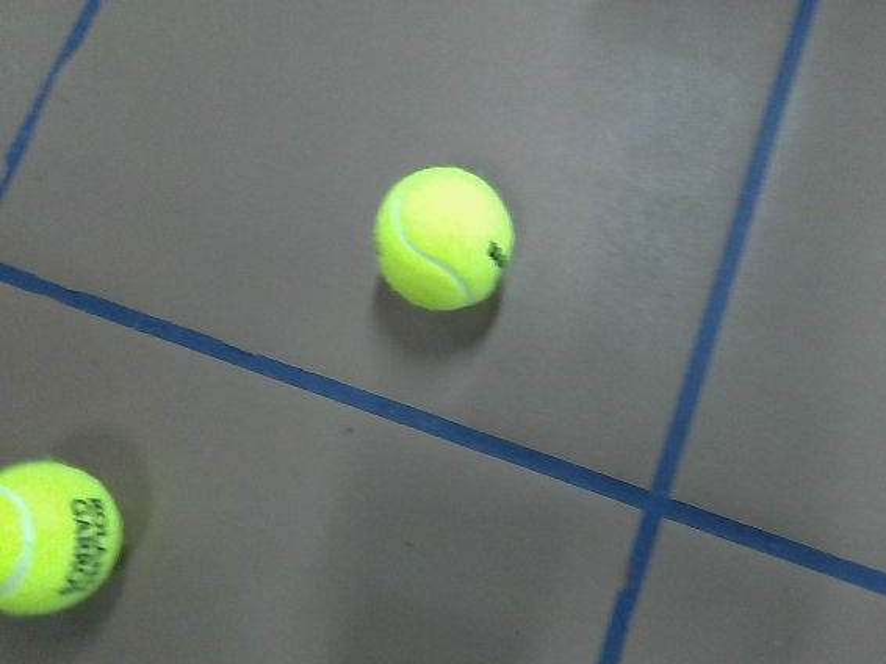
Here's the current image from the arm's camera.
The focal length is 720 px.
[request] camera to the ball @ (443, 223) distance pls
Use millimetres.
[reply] Roughly 322 millimetres.
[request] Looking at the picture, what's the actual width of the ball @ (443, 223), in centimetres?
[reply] 6.5 centimetres or so.
